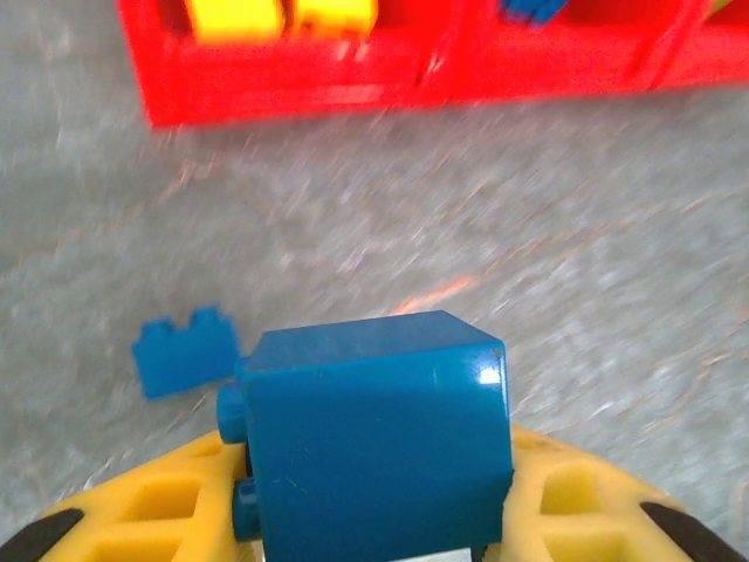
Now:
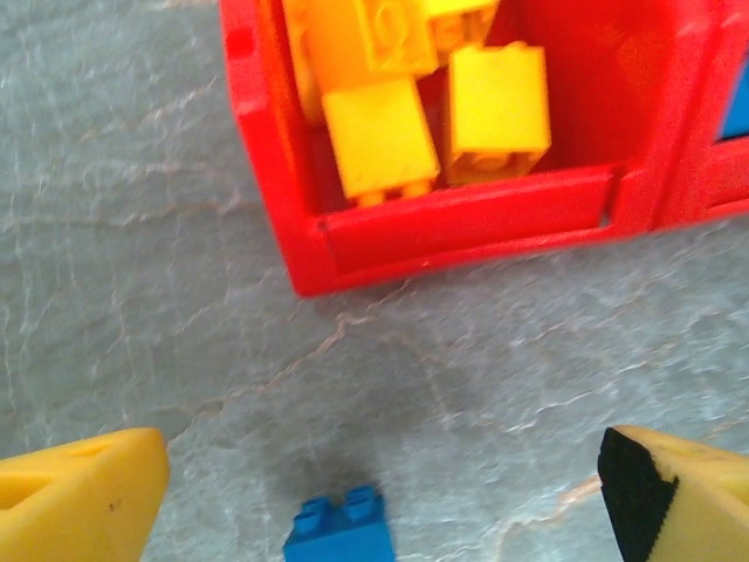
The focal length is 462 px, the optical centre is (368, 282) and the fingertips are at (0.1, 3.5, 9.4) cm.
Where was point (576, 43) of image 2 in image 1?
out of view
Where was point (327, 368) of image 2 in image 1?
[170, 212]
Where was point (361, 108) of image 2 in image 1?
out of view
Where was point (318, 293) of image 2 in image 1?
[166, 124]
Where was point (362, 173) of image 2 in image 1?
[214, 14]
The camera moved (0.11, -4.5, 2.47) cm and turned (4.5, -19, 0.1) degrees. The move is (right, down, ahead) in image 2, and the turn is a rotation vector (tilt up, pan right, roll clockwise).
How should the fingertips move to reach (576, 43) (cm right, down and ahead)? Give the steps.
In image 1: out of view, so can't triangulate
Depth: about 15.5 cm
Right of the camera = (x - centre x) * depth / focal length = (576 - 368) * 15.5 / 462 = 7.0 cm
Down from the camera = (y - centre y) * depth / focal length = (43 - 282) * 15.5 / 462 = -8.0 cm
From the fingertips = (right, down, depth) - fingertips = (7.0, -8.0, 15.5) - (0.1, 3.5, 9.4) = (6.9, -11.5, 6.1) cm
Is that point where the fingertips would close? no
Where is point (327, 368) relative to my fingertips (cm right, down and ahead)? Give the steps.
In image 1: (170, 212)
Lens distortion: small
With the camera's turn undone = (170, 212) rotated by (-4.5, 19, -0.1) degrees = (335, 253)
Shift in y = 253 - 368 = -115 px
Pixels from centre = 253 - 282 = -29 px
Depth = (focal length * move down - pixels from centre * move ahead) / shift = (462 * (-4.5) - (-29) * 2.47) / (-115) = (-2079 - (-71.63)) / (-115) = -2007.37 / (-115) = 17.5 cm
Right of the camera = (x - centre x) * depth / focal length = (327 - 368) * 17.5 / 462 = -1.6 cm
Down from the camera = (y - centre y) * depth / focal length = (368 - 282) * 17.5 / 462 = 3.3 cm
From the fingertips = (right, down, depth) - fingertips = (-1.6, 3.3, 17.5) - (0.1, 3.5, 9.4) = (-1.7, -0.2, 8.1) cm
Is that point where the fingertips would close? no
